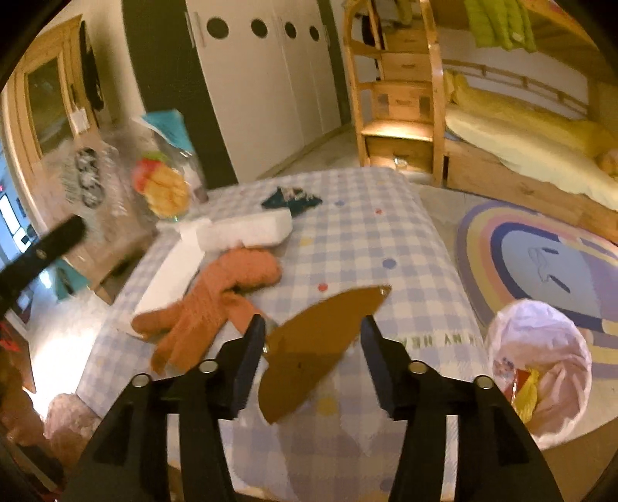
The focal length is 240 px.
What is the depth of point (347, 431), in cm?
12.6
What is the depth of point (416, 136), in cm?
103.6
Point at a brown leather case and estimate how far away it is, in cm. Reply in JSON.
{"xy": [321, 344], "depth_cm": 16.9}
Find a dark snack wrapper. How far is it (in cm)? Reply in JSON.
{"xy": [292, 199], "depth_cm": 32.3}
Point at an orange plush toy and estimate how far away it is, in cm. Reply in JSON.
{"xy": [216, 297], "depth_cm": 20.6}
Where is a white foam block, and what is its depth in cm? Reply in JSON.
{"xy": [247, 232], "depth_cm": 24.7}
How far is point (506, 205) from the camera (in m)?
0.92
